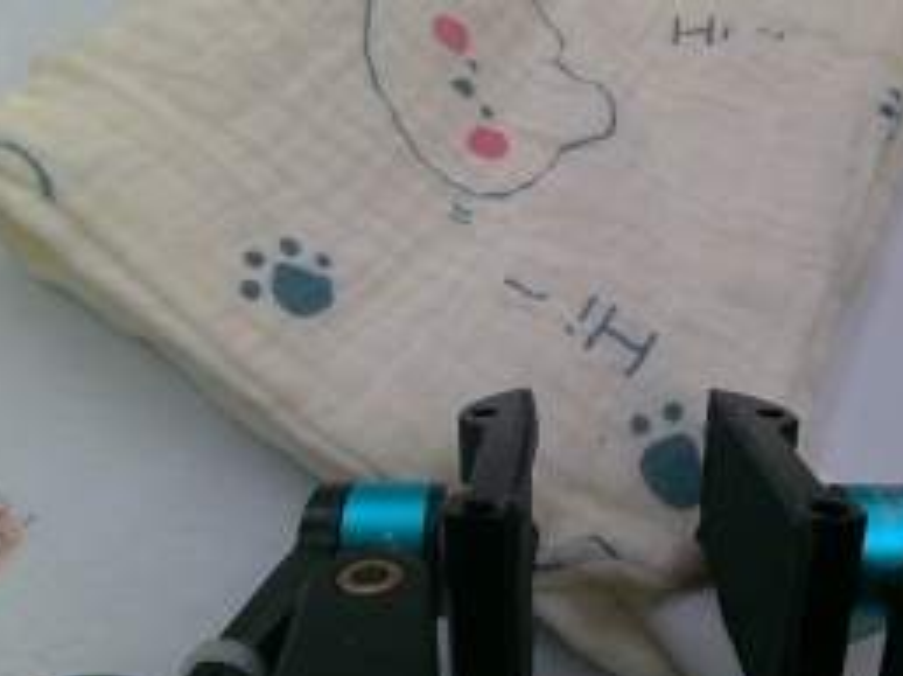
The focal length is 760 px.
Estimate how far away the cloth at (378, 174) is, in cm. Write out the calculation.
Real size ≈ 13.7 cm
Edge pixels: (70, 50), (820, 352)
Apparent size = sqrt((820 - 70)^2 + (352 - 50)^2) = 809 px
Depth = focal length * real size / apparent size = 760 * 13.7 / 809 = 12.9 cm
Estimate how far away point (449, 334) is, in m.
0.106
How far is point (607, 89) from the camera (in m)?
0.158
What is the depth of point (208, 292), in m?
0.114
